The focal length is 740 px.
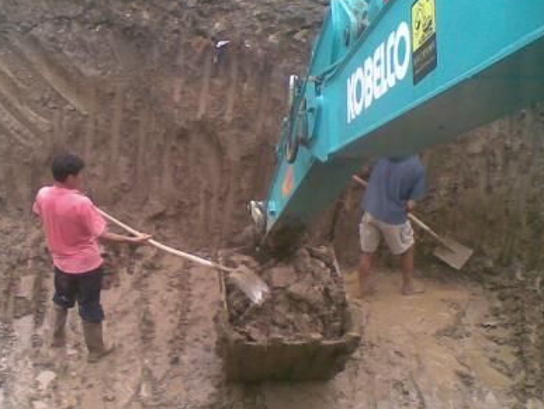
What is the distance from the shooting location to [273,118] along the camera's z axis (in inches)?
251

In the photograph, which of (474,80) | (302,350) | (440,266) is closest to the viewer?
(474,80)

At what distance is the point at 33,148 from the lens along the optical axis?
20.9 feet

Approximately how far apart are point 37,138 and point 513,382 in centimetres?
429

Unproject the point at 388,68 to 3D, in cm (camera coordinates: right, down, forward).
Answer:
(41, -48, 262)

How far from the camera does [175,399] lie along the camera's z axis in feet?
15.2

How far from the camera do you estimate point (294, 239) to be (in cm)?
435

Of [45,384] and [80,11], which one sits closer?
[45,384]

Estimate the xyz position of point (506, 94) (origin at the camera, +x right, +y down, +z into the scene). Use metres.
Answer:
(0.66, -0.31, 2.14)

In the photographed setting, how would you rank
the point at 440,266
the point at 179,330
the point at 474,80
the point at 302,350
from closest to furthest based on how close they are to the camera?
1. the point at 474,80
2. the point at 302,350
3. the point at 179,330
4. the point at 440,266

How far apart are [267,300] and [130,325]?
1347mm

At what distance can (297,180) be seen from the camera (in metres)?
3.78

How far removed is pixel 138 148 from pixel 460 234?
284cm

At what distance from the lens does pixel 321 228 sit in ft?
20.8

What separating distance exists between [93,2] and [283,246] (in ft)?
11.2

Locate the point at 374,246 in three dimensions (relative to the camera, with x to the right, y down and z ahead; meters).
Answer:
(0.78, 0.32, 5.72)

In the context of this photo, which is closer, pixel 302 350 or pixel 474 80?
pixel 474 80

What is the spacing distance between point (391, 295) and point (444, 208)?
0.92 meters

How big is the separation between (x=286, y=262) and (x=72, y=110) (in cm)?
288

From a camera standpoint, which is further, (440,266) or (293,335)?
(440,266)

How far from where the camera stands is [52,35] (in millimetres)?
6452

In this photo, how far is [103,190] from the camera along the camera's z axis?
6.34 meters

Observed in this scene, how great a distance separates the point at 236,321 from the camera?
14.3 feet
